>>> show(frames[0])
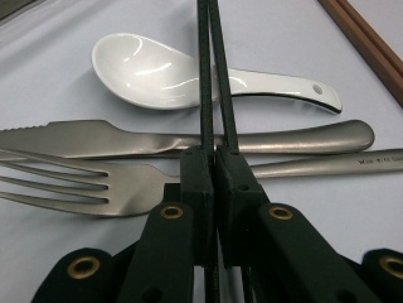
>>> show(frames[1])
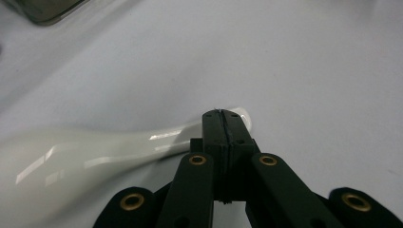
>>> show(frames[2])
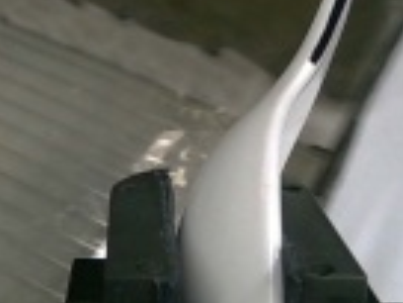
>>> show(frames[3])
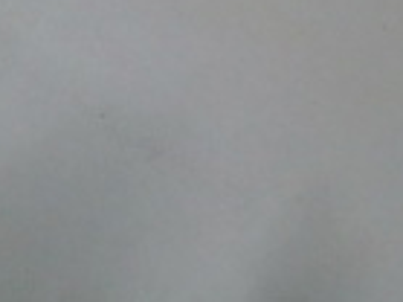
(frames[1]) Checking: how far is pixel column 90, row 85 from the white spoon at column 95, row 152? About 5.4 cm.
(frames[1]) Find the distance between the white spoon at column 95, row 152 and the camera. About 8.4 cm.
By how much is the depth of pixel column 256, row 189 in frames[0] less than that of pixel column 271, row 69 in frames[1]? 6.9 cm.
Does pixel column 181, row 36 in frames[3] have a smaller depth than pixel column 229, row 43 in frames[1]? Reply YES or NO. NO.
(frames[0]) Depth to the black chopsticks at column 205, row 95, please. About 11.5 cm.
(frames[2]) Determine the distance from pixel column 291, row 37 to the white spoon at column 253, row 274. About 16.9 cm.
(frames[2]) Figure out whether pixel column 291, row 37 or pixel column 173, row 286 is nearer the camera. Pixel column 173, row 286.
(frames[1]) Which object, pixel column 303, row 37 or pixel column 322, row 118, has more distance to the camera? Pixel column 303, row 37.
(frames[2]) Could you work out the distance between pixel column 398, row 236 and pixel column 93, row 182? About 11.1 cm.
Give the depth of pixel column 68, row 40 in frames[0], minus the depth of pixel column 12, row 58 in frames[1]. 3.0 cm.
